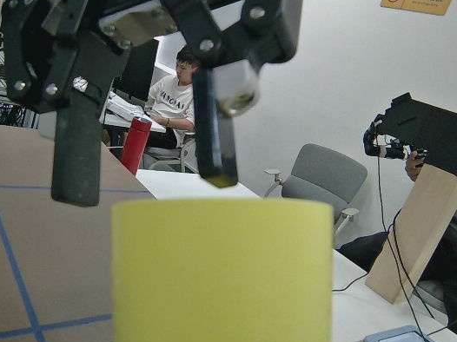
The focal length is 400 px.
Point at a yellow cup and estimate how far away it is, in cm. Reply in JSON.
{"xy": [224, 276], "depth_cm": 10.3}
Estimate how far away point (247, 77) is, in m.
0.15
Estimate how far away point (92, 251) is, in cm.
72.0
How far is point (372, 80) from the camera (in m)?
2.51
